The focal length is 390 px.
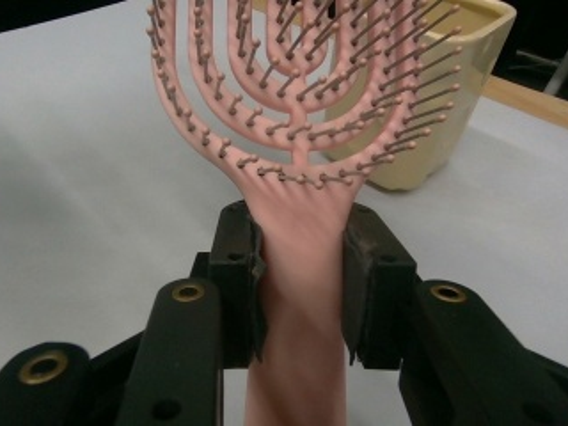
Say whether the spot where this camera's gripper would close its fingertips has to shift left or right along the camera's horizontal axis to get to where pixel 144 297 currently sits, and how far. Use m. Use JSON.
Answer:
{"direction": "left", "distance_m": 0.077}

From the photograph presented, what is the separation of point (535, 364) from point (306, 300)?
46mm

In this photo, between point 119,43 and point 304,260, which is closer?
point 304,260

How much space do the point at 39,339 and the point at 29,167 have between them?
0.482ft

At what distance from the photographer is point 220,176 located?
27.8cm

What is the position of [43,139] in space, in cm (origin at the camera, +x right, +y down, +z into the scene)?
(-19.3, -5.9, 29.5)

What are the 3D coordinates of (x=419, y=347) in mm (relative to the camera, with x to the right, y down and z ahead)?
(24, 24, 70)

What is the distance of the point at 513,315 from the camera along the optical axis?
21.5 cm

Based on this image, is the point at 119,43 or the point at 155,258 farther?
the point at 119,43

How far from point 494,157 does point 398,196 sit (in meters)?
0.099

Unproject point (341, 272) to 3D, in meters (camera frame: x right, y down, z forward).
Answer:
(0.013, 0.014, 0.091)

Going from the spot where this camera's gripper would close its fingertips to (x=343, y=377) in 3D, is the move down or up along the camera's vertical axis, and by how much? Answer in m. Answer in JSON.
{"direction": "down", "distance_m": 0.034}

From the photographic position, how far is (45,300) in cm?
20.0

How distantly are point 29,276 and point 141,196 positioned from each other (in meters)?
0.083

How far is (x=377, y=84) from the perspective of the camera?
84mm

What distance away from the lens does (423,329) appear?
0.066 m

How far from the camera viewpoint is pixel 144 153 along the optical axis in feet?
0.953

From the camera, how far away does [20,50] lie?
1.304 ft

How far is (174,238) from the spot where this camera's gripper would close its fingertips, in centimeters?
14.1

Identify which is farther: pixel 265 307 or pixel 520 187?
pixel 520 187

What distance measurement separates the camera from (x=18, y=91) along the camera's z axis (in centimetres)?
34.2

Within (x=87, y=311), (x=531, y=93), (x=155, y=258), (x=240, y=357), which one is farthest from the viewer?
(x=531, y=93)

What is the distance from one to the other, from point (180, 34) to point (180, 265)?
33.4cm

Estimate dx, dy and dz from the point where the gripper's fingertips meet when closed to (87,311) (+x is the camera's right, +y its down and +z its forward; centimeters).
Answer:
(-10.5, 4.6, 8.5)

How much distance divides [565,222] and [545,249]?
1.34 inches

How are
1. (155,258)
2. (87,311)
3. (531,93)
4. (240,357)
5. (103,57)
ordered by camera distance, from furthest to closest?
(531,93)
(103,57)
(155,258)
(87,311)
(240,357)

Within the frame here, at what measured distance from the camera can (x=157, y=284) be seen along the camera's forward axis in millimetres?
212
